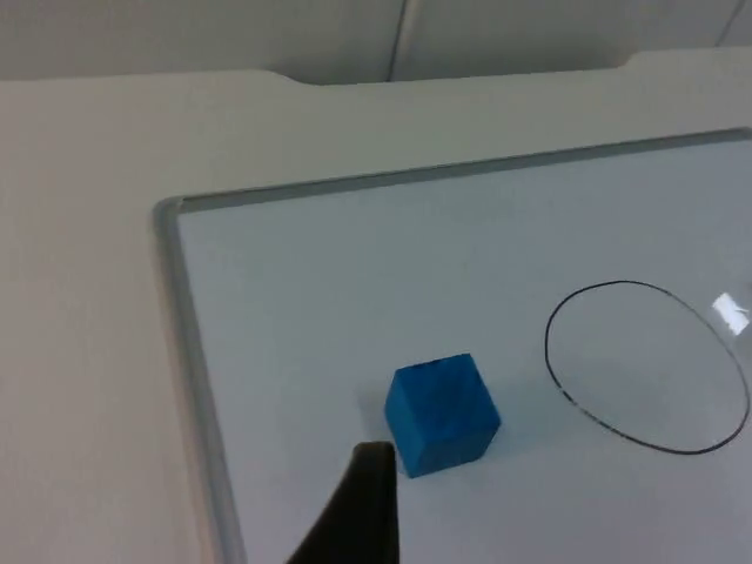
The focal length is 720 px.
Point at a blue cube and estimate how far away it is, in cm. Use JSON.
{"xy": [442, 416], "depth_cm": 39.6}
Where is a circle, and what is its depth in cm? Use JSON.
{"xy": [677, 335], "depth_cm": 53.6}
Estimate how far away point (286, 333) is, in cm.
48.6
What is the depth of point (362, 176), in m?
0.595
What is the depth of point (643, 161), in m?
0.666
